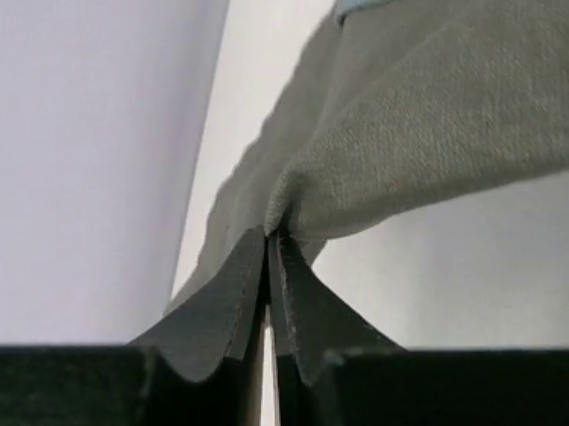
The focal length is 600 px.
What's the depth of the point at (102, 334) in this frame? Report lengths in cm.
roughly 59.6 cm
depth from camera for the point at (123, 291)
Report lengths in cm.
roughly 59.1 cm
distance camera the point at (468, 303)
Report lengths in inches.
roughly 12.7 in
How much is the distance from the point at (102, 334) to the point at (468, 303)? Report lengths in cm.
roughly 39.7 cm
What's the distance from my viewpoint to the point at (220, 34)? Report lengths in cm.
roughly 53.1 cm
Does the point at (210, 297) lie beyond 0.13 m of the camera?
nope
